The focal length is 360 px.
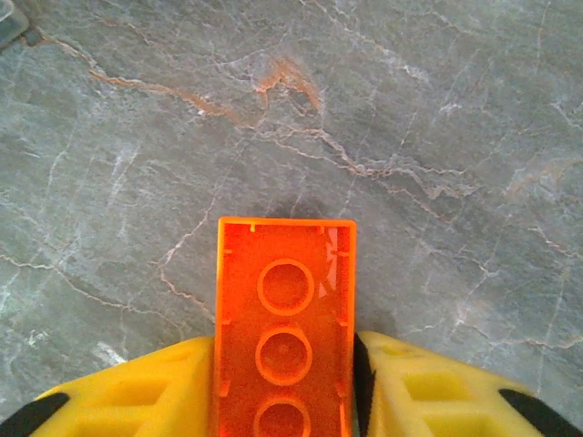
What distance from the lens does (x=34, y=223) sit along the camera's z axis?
0.306 feet

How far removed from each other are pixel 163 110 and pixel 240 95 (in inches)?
0.83

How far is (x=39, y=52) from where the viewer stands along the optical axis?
9.6 centimetres

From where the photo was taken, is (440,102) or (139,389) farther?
(440,102)

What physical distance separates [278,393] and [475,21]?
4.54 inches

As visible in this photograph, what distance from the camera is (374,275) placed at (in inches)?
3.82

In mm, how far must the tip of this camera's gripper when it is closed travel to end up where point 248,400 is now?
16

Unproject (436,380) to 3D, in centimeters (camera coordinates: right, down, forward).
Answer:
(3.0, 3.2, 7.0)

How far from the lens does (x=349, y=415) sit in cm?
8.4

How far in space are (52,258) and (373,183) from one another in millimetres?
87

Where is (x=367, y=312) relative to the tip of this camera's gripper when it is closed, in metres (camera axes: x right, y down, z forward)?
(0.020, -0.010, 0.003)

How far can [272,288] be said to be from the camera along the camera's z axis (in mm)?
85

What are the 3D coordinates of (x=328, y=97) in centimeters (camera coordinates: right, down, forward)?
(1.1, -3.4, 9.9)

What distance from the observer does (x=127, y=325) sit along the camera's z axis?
93 millimetres

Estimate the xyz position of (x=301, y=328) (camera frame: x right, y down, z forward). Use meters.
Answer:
(0.004, 0.026, 0.085)

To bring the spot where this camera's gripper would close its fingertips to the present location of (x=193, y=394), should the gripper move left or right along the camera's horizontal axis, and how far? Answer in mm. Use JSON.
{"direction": "left", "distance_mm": 18}

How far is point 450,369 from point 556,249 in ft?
0.188

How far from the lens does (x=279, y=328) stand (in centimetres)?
8.2

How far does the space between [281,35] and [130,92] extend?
0.146 ft

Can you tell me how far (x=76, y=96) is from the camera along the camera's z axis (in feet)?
0.314

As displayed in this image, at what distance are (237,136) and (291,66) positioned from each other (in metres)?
0.025

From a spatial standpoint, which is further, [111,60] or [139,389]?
[111,60]

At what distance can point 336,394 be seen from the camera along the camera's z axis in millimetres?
86

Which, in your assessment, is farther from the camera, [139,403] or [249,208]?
[249,208]
